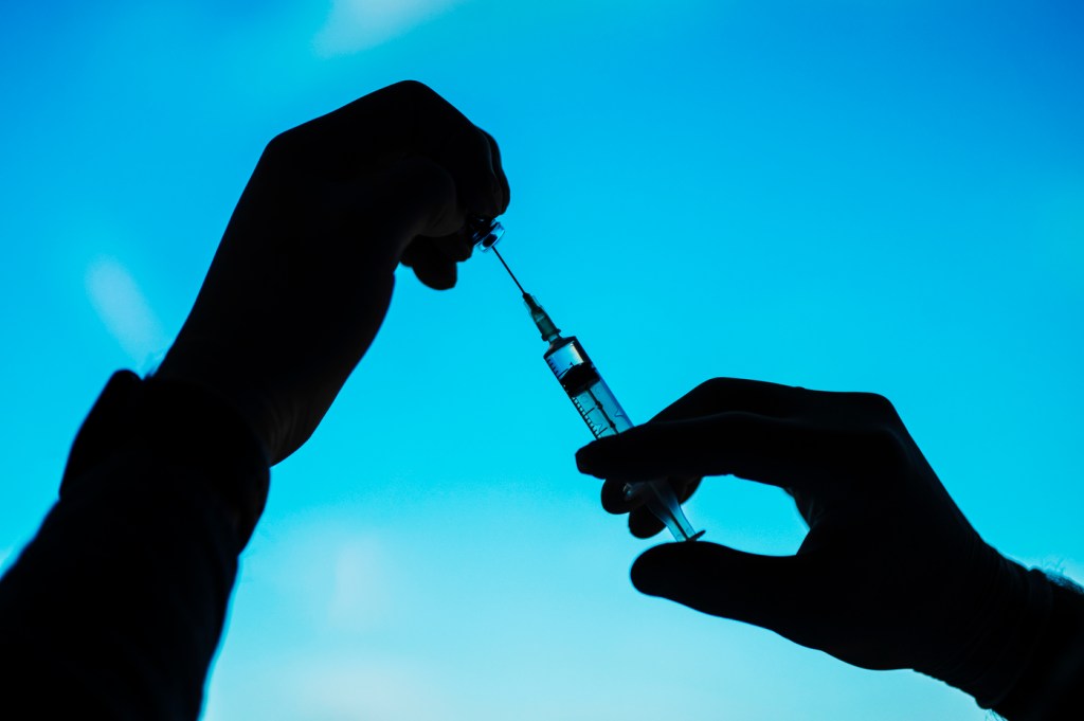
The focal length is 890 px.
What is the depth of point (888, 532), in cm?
21.7
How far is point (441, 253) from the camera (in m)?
0.306
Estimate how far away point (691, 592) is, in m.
0.218
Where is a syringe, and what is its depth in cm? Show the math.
Position in the image: (589, 394)
Edge pixels: (476, 220), (686, 539)
Apparent size = √((686 - 476)² + (539 - 220)²) = 382 px
Real size ≈ 13.0 cm
Distance from the camera = focal length × real size / apparent size = 890 × 13.0 / 382 = 30.3 cm
